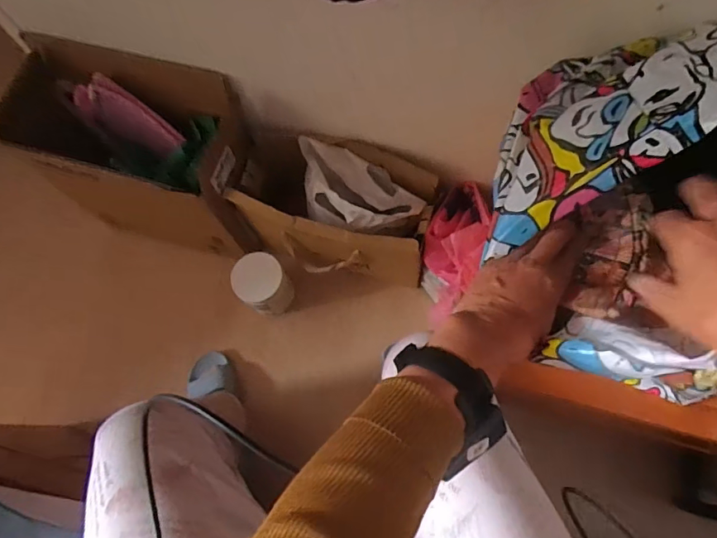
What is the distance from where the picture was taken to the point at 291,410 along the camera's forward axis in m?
1.00

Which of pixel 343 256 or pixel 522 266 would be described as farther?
pixel 343 256

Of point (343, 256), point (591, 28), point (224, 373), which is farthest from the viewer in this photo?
point (224, 373)

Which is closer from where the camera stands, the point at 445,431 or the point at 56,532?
the point at 445,431

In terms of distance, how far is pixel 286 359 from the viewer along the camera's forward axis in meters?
1.04

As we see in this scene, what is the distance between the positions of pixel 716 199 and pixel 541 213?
0.13 m

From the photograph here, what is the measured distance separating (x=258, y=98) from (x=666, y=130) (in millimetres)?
667

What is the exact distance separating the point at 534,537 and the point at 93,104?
0.90m

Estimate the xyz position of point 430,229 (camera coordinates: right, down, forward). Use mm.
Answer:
(127, -69, 828)

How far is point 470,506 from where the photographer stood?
1.355 feet

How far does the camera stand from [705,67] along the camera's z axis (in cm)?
34.3

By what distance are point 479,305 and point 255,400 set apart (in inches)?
28.69

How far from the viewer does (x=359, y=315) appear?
1.07 metres

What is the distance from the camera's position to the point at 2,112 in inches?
33.92

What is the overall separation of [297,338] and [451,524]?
2.232 ft

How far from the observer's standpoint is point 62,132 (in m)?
0.94

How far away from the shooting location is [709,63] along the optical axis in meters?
0.34

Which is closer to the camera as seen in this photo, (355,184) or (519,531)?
(519,531)

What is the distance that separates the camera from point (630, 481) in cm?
84.2

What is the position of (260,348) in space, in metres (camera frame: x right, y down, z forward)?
(-0.207, 0.169, 1.038)

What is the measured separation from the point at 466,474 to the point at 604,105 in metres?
0.34

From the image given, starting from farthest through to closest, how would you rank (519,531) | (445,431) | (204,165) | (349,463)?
(204,165) → (519,531) → (445,431) → (349,463)

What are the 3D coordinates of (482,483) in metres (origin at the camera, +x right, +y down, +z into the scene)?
(0.111, 0.191, 0.419)
